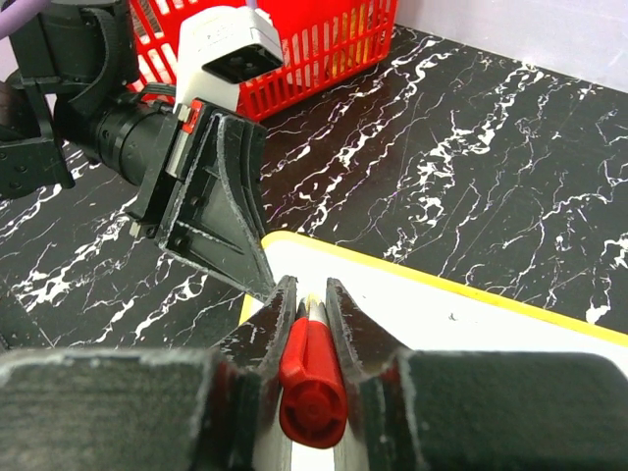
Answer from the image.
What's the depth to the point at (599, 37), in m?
0.500 meters
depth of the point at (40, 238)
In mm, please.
477 millimeters
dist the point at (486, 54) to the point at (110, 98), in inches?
22.2 inches
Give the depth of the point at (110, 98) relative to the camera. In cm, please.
25.7 centimeters
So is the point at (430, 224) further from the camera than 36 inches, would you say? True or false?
false
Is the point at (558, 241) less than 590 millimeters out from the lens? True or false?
true
